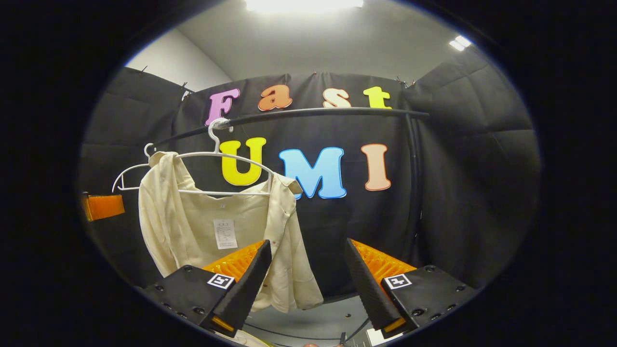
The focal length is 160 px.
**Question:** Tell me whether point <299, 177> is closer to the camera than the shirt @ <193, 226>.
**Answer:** no

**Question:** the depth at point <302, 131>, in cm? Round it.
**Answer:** It's 84 cm away.

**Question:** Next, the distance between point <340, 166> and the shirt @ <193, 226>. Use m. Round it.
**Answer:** Roughly 0.74 m.

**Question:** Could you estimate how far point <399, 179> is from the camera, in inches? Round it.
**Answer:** 32 in from the camera.

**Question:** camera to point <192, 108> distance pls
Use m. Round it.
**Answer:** That's 0.86 m.

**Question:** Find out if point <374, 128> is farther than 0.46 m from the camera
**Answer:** yes

